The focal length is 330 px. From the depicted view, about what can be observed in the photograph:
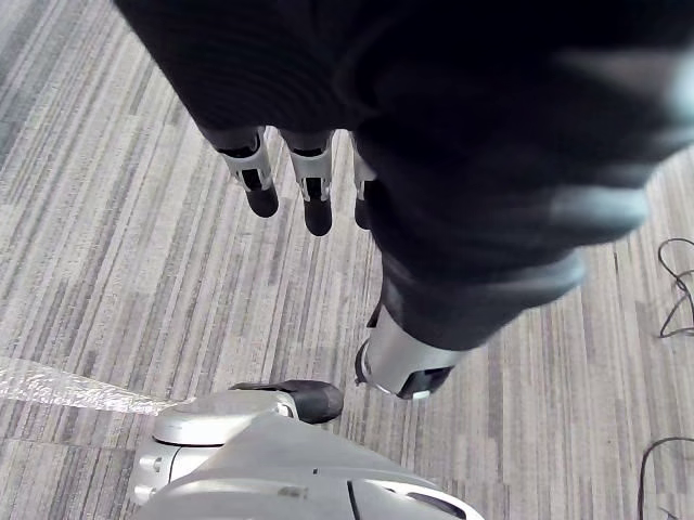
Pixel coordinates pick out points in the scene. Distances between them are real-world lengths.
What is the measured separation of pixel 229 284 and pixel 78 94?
494 millimetres

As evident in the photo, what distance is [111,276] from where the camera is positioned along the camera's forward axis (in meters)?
0.57

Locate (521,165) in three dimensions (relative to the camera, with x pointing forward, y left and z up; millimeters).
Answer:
(47, -24, 15)

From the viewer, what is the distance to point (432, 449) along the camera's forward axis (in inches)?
23.32

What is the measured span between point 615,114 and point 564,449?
809 millimetres

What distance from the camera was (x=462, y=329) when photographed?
8.3 centimetres

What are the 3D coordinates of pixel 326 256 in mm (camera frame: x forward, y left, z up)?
(644, 58, 27)

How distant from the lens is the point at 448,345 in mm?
91

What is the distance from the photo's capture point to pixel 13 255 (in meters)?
0.55

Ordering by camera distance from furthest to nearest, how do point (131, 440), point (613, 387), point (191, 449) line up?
point (613, 387) > point (131, 440) > point (191, 449)

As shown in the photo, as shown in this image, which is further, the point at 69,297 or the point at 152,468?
the point at 69,297

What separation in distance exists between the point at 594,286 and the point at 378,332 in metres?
0.85

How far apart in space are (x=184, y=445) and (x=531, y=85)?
393 mm

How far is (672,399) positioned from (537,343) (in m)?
0.38

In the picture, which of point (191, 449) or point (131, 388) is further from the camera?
point (131, 388)

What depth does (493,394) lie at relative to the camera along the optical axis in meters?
0.64

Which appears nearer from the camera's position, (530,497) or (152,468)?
(152,468)

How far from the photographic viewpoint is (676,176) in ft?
2.97

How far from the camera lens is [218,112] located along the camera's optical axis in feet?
0.27

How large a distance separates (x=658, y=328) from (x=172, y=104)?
47.45 inches

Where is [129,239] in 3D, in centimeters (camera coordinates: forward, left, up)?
(59.2, 40.8, 5.4)

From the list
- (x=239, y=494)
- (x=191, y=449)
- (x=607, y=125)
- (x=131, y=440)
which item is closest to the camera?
(x=607, y=125)

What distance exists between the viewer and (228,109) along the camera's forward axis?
80 millimetres
